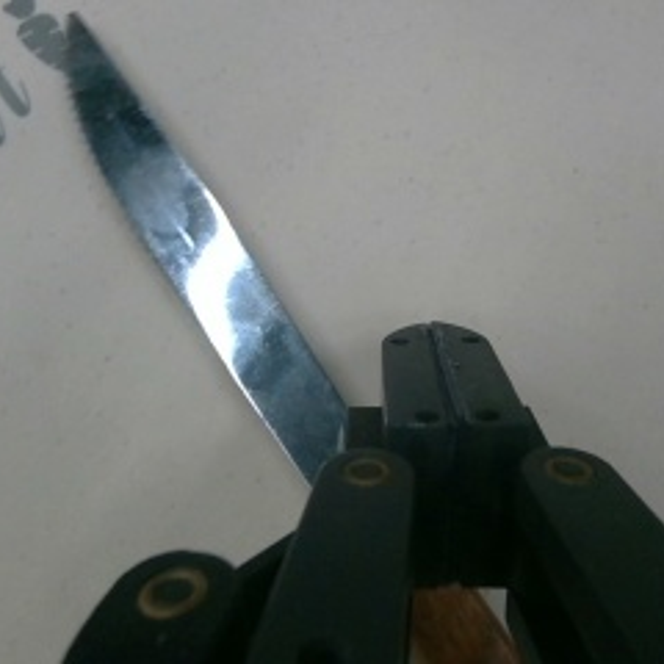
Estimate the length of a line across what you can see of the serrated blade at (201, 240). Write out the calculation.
True size: about 1.6 cm
Endpoints: (162, 267), (229, 222)
Size in the image = sqrt((229 - 162)^2 + (267 - 222)^2) = 81 px
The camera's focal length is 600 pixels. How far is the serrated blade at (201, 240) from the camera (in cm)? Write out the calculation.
Distance from the camera = focal length * true size / size in the image = 600 * 1.6 / 81 = 11.9 cm
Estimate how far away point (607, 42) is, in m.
0.137
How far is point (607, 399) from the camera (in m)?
0.120
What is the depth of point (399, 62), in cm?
13.1
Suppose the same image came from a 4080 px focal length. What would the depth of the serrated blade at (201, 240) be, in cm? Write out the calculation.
Distance from the camera = focal length * true size / size in the image = 4080 * 1.6 / 81 = 80.6 cm
